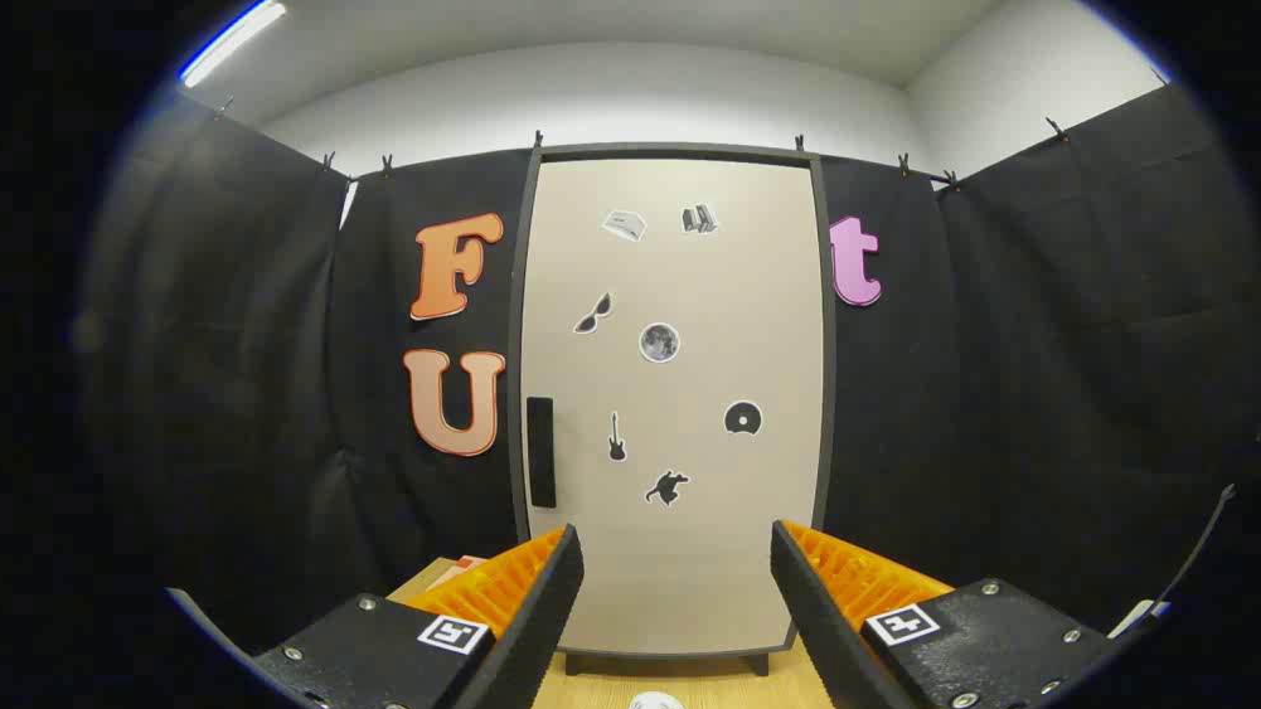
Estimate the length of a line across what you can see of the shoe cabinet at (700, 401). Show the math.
True size ≈ 35.5 cm
Edges: (520, 401), (827, 401)
Apparent size = 827 − 520 = 307 px
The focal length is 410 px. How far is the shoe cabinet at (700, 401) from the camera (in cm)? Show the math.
Distance from the camera = focal length × true size ÷ apparent size = 410 × 35.5 ÷ 307 = 47.4 cm
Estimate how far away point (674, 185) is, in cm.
47.2
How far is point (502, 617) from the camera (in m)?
0.081
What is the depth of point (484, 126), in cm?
130.4
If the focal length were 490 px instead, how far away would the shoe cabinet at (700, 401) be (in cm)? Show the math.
Distance from the camera = focal length × true size ÷ apparent size = 490 × 35.5 ÷ 307 = 56.7 cm
